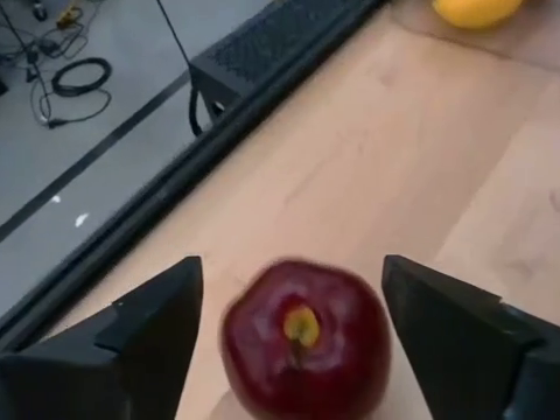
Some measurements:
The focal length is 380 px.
- Does reaching the dark red apple with the camera take a longer move than reaching the lemon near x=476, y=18?
- No.
- To stop the dark red apple from being pushed sideways into the lemon, which side of the dark red apple should a stopper go on, right or left, as the camera sees it?
- Right.
- One person says the dark red apple is left of the lemon in the camera view; another says right. Which word did the correct person use: right or left?
- Left.
- If a cord tied at the lens exactly reached the dark red apple, would it be too short for the lemon?
- Yes.
- Taking image rows numbered from the bottom, is the row of the dark red apple minus the row of the lemon positive or negative?
- Negative.
- Suppose the wrist-camera picture is spun 180 degrees. Of the dark red apple or the lemon, which ends up closer to the image's bottom?
- The lemon.
